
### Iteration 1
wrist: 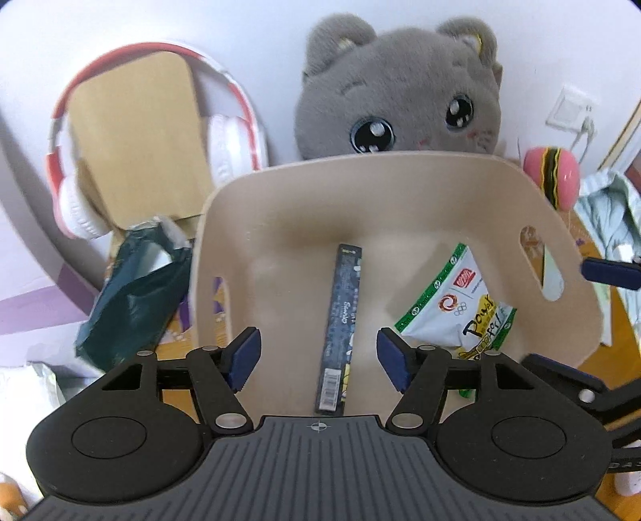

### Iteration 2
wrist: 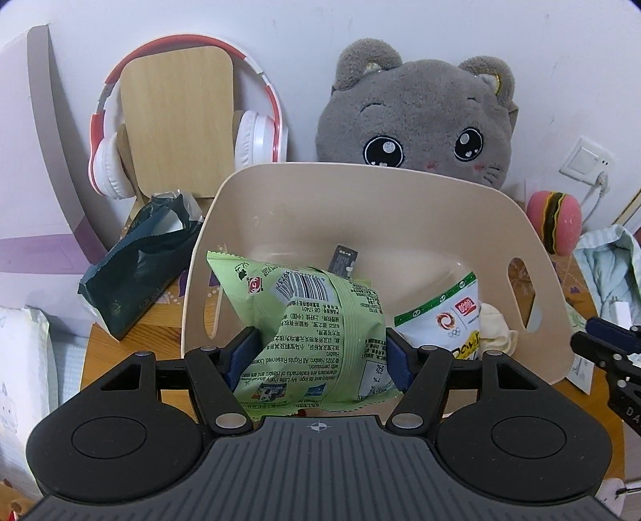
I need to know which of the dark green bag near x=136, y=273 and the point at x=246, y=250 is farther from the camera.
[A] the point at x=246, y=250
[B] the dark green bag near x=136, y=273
[A]

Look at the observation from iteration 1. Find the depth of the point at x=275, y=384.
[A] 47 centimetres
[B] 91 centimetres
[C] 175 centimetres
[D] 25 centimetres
[D]

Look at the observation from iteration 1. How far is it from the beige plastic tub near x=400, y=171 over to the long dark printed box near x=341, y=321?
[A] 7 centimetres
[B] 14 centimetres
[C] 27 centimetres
[B]

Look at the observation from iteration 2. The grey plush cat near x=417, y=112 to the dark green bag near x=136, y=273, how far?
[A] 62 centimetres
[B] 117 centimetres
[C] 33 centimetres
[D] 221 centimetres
[C]

